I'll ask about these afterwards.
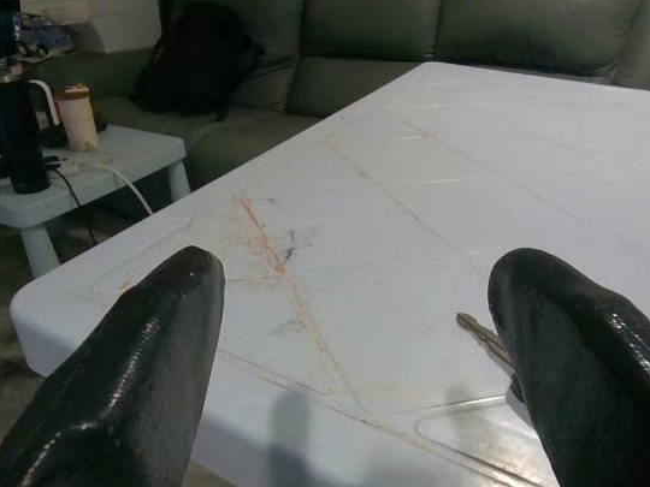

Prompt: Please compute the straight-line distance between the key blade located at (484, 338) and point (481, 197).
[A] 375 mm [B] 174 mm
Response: B

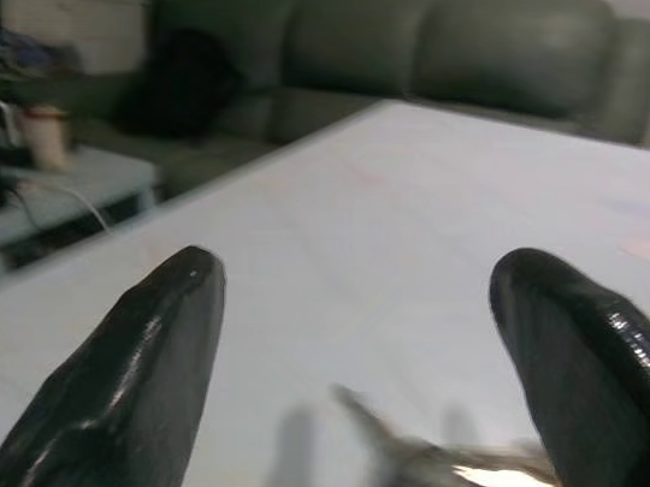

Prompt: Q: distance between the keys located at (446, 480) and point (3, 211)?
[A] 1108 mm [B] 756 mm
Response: A

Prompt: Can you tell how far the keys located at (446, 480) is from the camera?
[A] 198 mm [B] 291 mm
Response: A

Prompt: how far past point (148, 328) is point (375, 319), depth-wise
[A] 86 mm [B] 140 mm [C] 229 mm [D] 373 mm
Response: C

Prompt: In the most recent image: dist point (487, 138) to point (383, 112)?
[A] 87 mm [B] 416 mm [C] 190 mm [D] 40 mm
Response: C

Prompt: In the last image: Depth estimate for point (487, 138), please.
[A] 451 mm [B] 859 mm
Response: B

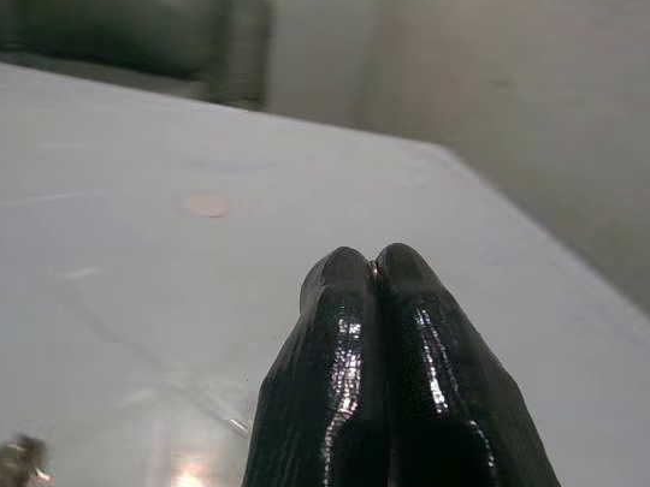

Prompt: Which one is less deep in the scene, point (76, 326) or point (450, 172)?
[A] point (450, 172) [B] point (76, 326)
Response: B

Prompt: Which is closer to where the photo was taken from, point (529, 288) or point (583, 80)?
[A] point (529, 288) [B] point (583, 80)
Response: A

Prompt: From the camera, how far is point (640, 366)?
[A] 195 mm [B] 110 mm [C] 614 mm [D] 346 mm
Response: D

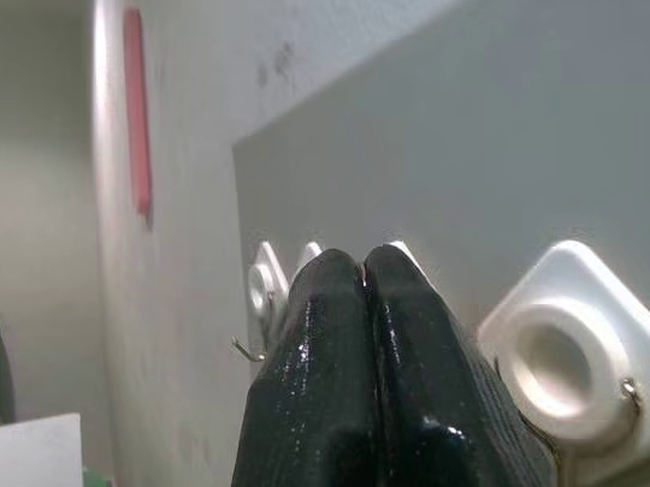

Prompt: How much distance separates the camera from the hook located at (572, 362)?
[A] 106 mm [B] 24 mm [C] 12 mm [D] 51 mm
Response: A

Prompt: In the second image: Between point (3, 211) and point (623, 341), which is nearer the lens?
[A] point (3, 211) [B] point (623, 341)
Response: B

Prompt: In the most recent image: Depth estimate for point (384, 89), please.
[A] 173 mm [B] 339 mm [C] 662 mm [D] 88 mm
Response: A

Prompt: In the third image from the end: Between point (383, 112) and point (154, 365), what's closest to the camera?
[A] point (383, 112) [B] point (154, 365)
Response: B

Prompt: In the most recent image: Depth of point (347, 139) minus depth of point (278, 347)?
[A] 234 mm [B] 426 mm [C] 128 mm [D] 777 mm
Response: C

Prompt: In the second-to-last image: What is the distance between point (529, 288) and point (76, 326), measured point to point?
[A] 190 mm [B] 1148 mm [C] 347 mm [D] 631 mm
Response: C

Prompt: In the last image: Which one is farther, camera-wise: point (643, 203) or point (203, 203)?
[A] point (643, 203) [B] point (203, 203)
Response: B

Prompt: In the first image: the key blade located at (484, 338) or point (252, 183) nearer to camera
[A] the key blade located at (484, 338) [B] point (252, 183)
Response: A

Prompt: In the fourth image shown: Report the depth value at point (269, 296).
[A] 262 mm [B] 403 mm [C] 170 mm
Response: A

